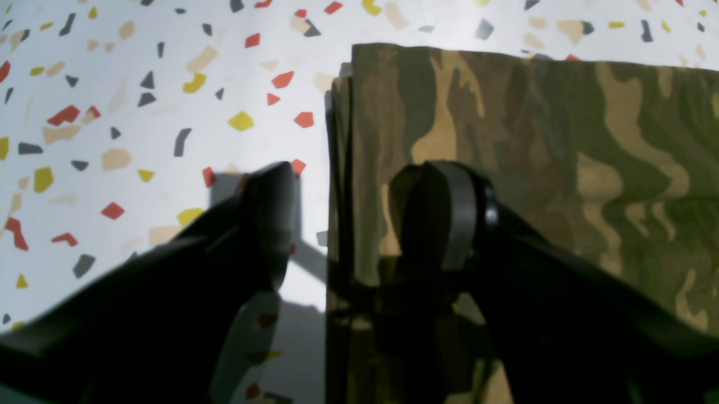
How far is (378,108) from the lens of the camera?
0.12 meters

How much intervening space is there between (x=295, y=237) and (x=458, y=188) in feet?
0.25

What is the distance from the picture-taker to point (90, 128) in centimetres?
13.6

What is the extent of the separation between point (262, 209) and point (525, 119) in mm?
112

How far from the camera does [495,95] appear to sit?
13.0 cm

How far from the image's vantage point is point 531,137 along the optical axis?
127 millimetres

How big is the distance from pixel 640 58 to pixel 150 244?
0.24 metres

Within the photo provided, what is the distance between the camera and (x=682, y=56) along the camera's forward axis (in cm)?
14.6

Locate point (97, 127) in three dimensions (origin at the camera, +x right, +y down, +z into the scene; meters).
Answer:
(-0.121, -0.036, 0.136)

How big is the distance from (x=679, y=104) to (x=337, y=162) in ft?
0.50

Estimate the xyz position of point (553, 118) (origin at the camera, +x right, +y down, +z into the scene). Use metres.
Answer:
(0.080, -0.037, 0.129)

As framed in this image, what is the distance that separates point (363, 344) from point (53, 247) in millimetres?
134

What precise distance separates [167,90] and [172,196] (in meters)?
0.05

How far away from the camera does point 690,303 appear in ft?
0.39

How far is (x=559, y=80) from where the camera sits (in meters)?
0.13

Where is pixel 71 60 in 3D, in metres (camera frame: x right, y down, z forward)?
(-0.141, -0.070, 0.143)

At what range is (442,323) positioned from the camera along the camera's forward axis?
11.6 centimetres

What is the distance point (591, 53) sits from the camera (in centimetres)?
14.8
